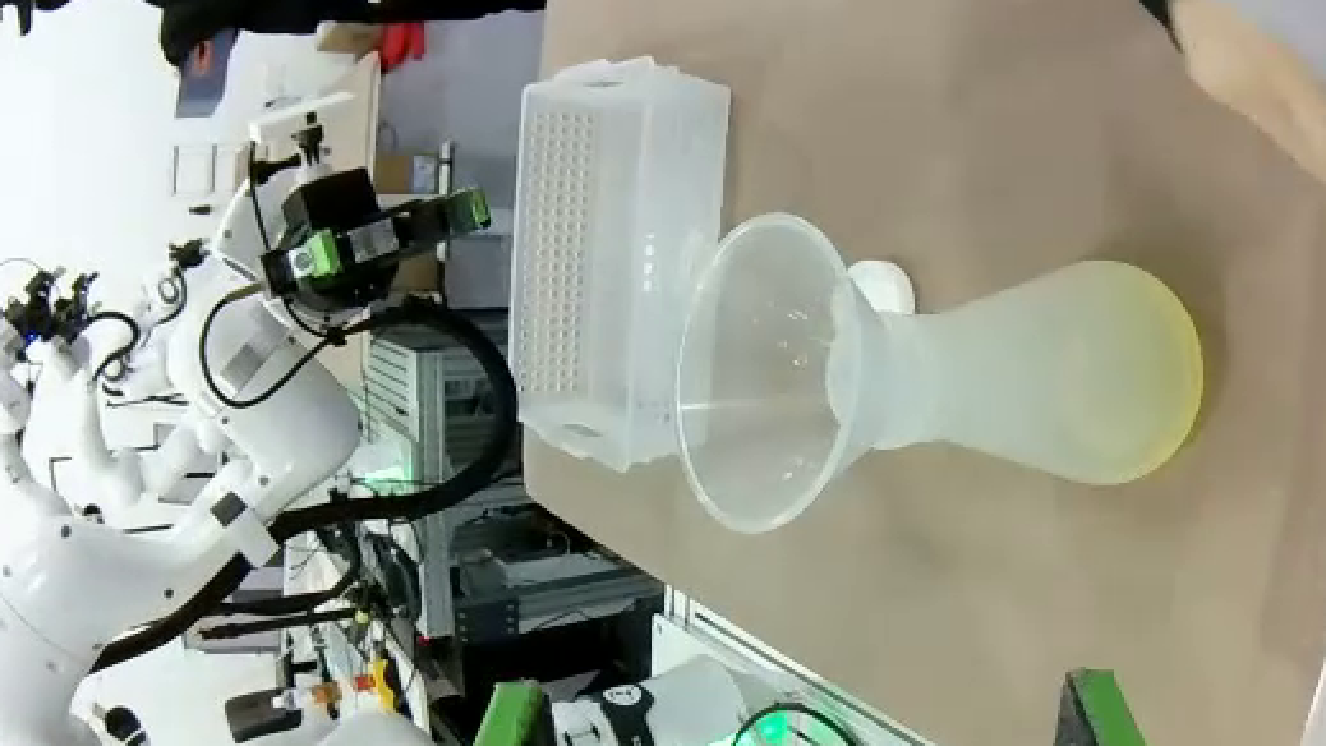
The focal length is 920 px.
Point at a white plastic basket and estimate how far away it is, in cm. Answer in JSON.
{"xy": [588, 172], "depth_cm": 76.7}
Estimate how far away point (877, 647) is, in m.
0.565
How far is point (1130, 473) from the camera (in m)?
0.393
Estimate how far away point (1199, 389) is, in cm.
37.5
